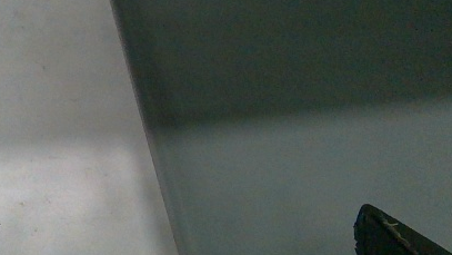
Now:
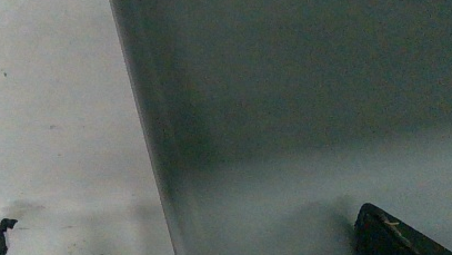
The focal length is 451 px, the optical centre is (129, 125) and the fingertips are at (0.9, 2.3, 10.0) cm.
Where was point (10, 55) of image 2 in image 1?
[47, 56]
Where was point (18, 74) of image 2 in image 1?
[53, 67]
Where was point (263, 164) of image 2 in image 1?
[213, 128]
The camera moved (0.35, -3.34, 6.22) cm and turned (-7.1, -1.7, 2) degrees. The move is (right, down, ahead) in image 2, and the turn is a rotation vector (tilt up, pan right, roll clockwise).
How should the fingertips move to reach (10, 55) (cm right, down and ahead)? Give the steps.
Same point in image 1: (47, 56)
Lens distortion: small
Without the rotation = (47, 56) rotated by (7.1, 1.7, -2) degrees = (55, 1)
Shift in y = 1 - 55 = -54 px
Pixels from centre = 1 - 125 = -124 px
Depth = (focal length * move down - pixels from centre * move ahead) / shift = (451 * (-3.34) - (-124) * 6.22) / (-54) = (-1506.34 - (-771.28)) / (-54) = -735.06 / (-54) = 13.6 cm
Right of the camera = (x - centre x) * depth / focal length = (10 - 129) * 13.6 / 451 = -3.6 cm
Down from the camera = (y - centre y) * depth / focal length = (55 - 125) * 13.6 / 451 = -2.1 cm
Offset = (right, down, depth) - fingertips = (-3.6, -2.1, 13.6) - (0.9, 2.3, 10.0) = (-4.5, -4.4, 3.6) cm
If I closed now, would that point be between the fingertips? no
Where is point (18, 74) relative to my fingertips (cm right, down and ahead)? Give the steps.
Same point in image 1: (53, 67)
Lens distortion: small
Without the rotation = (53, 67) rotated by (7.1, 1.7, -2) degrees = (62, 12)
Shift in y = 12 - 74 = -62 px
Pixels from centre = 12 - 125 = -113 px
Depth = (focal length * move down - pixels from centre * move ahead) / shift = (451 * (-3.34) - (-113) * 6.22) / (-62) = (-1506.34 - (-702.86)) / (-62) = -803.48 / (-62) = 13.0 cm
Right of the camera = (x - centre x) * depth / focal length = (18 - 129) * 13.0 / 451 = -3.2 cm
Down from the camera = (y - centre y) * depth / focal length = (74 - 125) * 13.0 / 451 = -1.5 cm
Offset = (right, down, depth) - fingertips = (-3.2, -1.5, 13.0) - (0.9, 2.3, 10.0) = (-4.1, -3.8, 3.0) cm
If I closed now, would that point be between the fingertips? no
